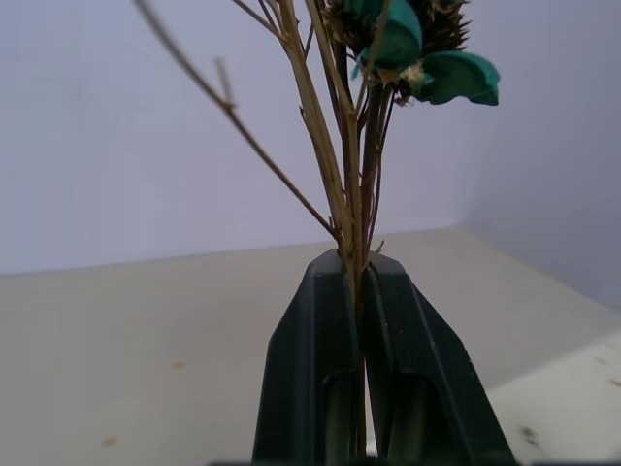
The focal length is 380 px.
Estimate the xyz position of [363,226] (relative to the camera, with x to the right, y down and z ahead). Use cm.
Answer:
(1.2, -0.2, 8.5)

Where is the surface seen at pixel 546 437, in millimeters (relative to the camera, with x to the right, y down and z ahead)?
(244, 208, 389)

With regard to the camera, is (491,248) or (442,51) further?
(491,248)

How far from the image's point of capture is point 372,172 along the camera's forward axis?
0.09 m

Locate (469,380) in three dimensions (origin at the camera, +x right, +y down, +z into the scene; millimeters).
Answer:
(26, 24, 63)

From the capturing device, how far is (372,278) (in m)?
0.08

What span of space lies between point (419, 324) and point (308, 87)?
58 millimetres

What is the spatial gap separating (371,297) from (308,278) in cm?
1.4

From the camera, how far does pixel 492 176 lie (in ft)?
2.85

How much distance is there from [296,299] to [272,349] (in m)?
0.01

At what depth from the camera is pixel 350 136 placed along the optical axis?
83 mm

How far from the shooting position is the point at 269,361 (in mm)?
66

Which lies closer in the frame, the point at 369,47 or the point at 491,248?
the point at 369,47

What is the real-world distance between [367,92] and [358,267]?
0.04m

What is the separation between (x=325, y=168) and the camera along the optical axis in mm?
85

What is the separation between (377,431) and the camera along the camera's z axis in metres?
0.07

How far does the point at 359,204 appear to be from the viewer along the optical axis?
0.273ft

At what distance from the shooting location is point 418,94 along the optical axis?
0.09 metres
